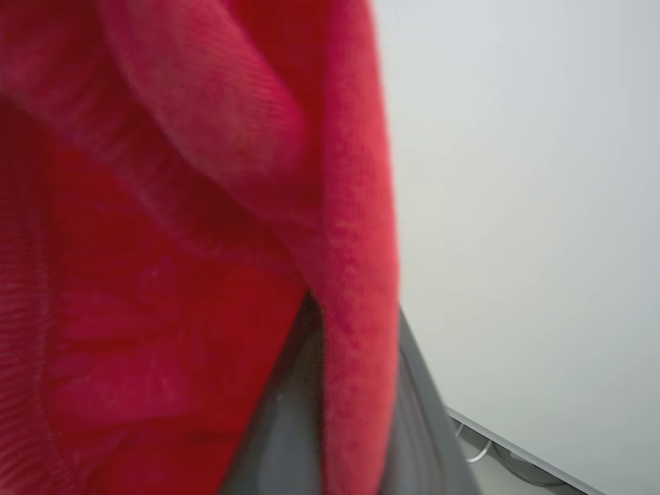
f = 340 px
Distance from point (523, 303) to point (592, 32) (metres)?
0.424
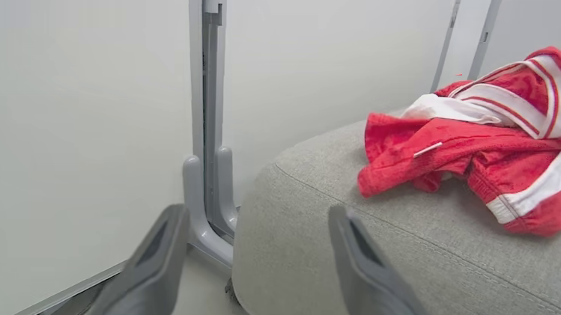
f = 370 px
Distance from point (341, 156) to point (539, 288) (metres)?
0.239
